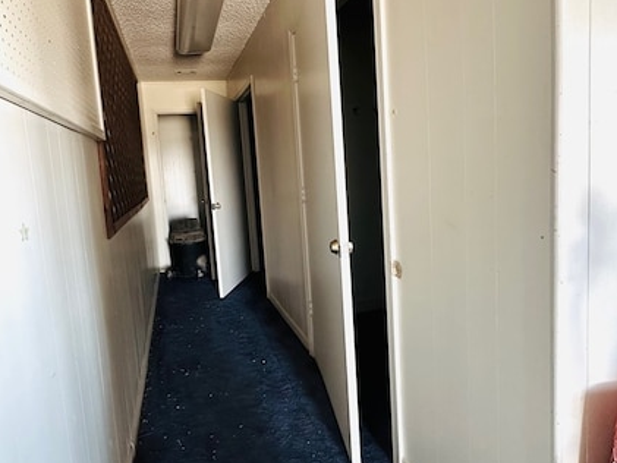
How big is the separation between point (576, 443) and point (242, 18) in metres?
3.03

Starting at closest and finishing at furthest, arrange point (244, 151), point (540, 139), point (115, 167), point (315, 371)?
point (540, 139), point (115, 167), point (315, 371), point (244, 151)

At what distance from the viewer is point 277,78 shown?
271cm

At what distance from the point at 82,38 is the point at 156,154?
316 centimetres

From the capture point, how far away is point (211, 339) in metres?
2.96

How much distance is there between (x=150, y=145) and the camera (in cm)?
444

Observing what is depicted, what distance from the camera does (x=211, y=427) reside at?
80.0 inches

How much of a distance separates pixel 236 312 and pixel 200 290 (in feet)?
2.42

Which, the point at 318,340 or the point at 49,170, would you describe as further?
the point at 318,340

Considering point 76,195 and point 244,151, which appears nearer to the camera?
point 76,195

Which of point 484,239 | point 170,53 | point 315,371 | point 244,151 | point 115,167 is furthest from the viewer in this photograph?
point 244,151

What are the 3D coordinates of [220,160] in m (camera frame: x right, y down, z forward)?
(-0.84, -0.67, 3.77)

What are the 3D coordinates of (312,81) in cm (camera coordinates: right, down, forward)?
(1, -67, 180)

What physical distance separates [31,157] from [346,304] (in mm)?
1199

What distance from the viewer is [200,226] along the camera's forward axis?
496 centimetres

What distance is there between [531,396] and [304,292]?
1734mm

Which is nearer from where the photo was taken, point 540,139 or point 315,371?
point 540,139

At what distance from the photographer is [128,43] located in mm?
3128

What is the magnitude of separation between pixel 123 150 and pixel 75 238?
1447mm

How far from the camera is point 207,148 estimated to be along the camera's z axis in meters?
3.49

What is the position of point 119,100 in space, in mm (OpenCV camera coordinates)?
(-1226, -846, 2495)

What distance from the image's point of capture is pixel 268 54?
2895 millimetres

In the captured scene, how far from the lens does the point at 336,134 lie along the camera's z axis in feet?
5.04
